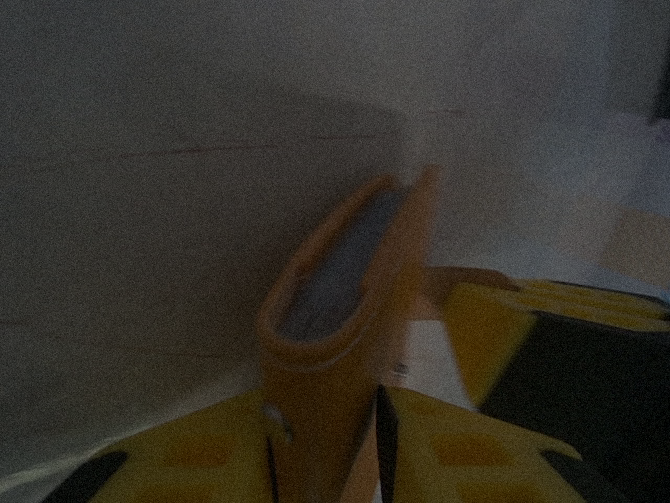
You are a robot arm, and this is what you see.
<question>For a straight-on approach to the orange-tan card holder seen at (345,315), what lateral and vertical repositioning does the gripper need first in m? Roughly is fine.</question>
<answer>right 0.00, up 0.03</answer>
